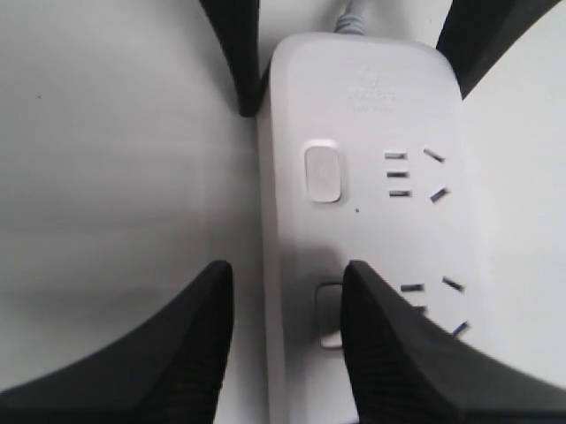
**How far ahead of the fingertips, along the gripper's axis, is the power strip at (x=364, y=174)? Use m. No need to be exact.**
0.03 m.

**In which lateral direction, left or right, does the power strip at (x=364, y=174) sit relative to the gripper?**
Right.

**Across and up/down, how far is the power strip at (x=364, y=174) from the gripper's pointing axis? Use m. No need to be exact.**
0.02 m right, 0.03 m up.

